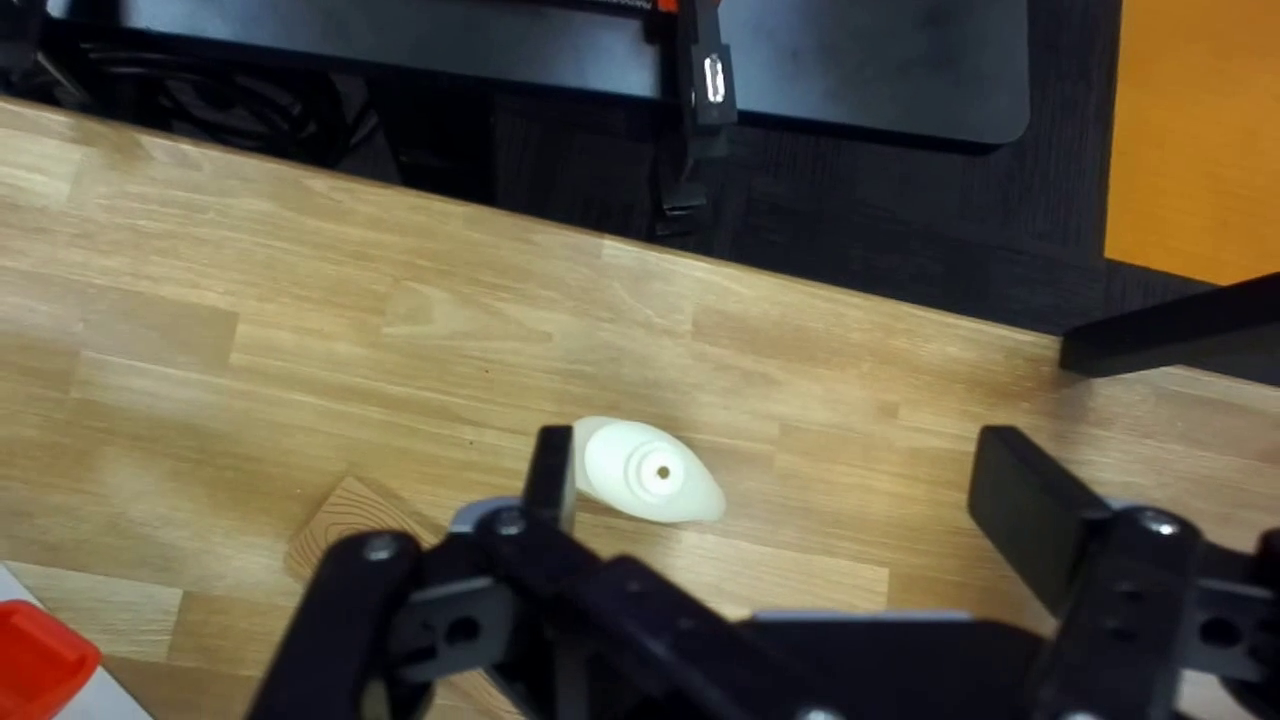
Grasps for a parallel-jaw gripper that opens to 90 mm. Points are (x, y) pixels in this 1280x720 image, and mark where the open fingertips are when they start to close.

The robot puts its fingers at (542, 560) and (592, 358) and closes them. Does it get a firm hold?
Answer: No

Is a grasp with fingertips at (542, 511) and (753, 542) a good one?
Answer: No

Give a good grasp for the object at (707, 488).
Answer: [[649, 552], [674, 397]]

